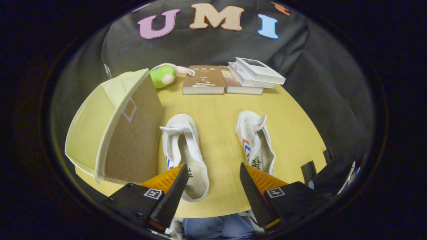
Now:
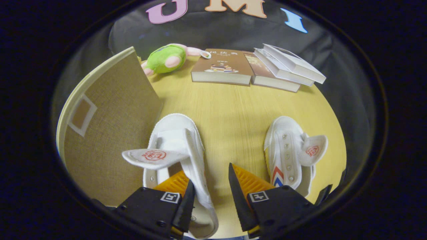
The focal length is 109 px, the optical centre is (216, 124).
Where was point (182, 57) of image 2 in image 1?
[174, 75]
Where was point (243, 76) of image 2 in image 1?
[219, 87]
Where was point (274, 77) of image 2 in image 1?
[241, 86]
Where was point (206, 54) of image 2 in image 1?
[191, 72]
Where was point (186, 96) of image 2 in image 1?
[181, 104]
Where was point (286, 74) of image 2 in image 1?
[250, 82]
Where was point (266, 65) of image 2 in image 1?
[236, 77]
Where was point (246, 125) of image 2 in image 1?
[223, 120]
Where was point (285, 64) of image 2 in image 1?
[250, 74]
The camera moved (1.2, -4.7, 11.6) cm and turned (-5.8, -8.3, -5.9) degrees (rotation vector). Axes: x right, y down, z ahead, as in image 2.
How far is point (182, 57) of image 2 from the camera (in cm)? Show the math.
In image 1: (174, 75)
Lens distortion: too large to triangulate
Estimated depth ~ 25.8 cm
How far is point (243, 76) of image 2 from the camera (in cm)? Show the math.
In image 1: (219, 87)
Lens distortion: too large to triangulate
Estimated depth ~ 25.8 cm
